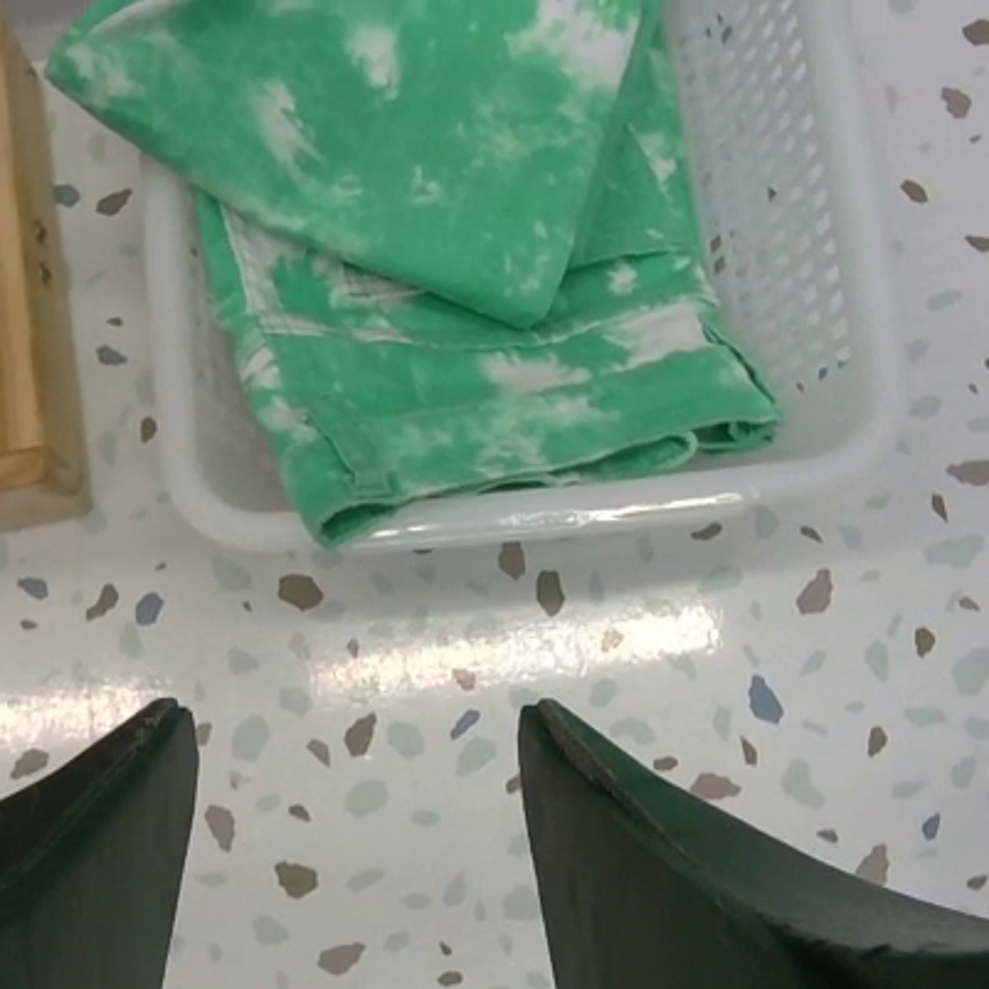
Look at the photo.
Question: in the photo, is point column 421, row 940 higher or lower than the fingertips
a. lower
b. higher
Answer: a. lower

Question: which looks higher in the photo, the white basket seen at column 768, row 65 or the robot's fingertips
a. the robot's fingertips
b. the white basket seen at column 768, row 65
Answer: b. the white basket seen at column 768, row 65

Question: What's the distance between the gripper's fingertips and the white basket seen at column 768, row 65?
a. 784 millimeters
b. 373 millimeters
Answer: b. 373 millimeters

